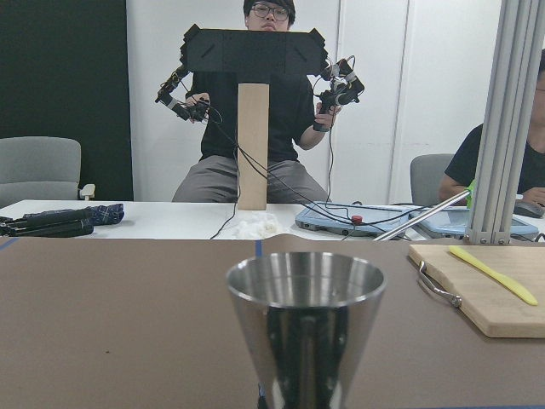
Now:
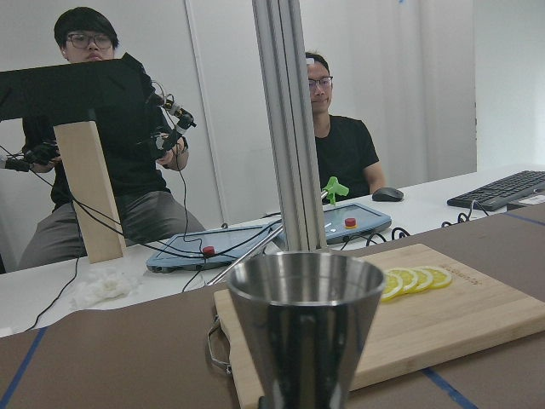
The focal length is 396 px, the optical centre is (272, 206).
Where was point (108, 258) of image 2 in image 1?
[253, 209]
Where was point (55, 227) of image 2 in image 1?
[206, 173]
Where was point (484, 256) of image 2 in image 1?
out of view
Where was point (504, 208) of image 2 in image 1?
out of view
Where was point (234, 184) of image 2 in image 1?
[345, 172]
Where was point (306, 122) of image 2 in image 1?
[524, 112]
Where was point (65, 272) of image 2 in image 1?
[219, 211]
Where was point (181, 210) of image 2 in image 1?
[314, 182]
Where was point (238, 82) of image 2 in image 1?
[373, 74]
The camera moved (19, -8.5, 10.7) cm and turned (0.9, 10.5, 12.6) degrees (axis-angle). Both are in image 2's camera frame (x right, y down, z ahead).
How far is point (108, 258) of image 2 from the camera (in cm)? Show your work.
Match in image 1: (253, 209)
Lens distortion: small
With the camera's turn undone = (253, 209) rotated by (-0.9, -10.5, -12.6) degrees = (181, 228)
Shift in x = 181 - 108 = 73 px
Pixels from centre = 181 - 272 = -91 px
Depth = (focal length * move right - pixels from centre * move ahead) / shift = (396 * 19 - (-91) * 10.7) / 73 = (7524 - (-973.7)) / 73 = 8497.7 / 73 = 116.4 cm
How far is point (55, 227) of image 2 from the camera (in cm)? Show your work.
Match in image 1: (206, 173)
Lens distortion: small
With the camera's turn undone = (206, 173) rotated by (-0.9, -10.5, -12.6) degrees = (124, 202)
Shift in x = 124 - 55 = 69 px
Pixels from centre = 124 - 272 = -148 px
Depth = (focal length * move right - pixels from centre * move ahead) / shift = (396 * 19 - (-148) * 10.7) / 69 = (7524 - (-1583.6)) / 69 = 9107.6 / 69 = 132.0 cm
